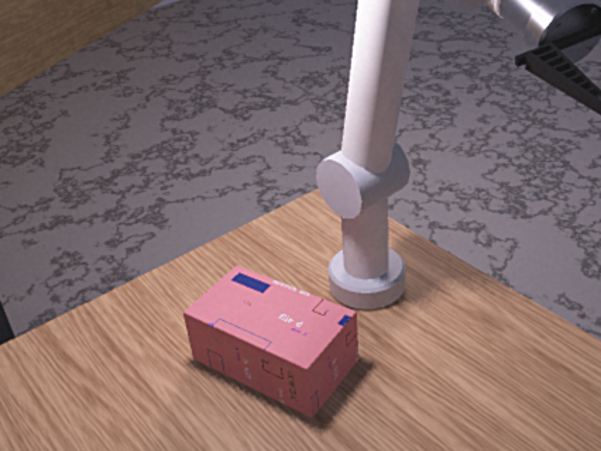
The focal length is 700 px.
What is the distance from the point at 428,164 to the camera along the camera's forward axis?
2901 millimetres

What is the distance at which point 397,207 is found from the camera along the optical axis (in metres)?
2.659

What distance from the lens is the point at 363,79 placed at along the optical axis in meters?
0.721

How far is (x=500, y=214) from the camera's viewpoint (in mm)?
2568

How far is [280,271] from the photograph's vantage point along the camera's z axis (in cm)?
98.1

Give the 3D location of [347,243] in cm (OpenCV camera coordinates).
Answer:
(5.9, 2.2, 87.9)

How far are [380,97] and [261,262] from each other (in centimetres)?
35.7

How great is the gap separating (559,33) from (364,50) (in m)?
0.193

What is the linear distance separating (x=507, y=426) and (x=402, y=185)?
292 mm

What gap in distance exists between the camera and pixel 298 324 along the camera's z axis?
30.77 inches

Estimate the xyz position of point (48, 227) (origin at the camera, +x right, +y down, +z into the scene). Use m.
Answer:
(-0.974, 0.007, 2.741)

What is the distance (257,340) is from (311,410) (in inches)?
3.72

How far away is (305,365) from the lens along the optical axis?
73.2 centimetres

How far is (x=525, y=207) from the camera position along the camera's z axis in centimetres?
259.1

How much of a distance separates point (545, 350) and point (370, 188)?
0.280m

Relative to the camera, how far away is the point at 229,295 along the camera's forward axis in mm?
832

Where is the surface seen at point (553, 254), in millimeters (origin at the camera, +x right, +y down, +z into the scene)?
(855, 98, 2359)
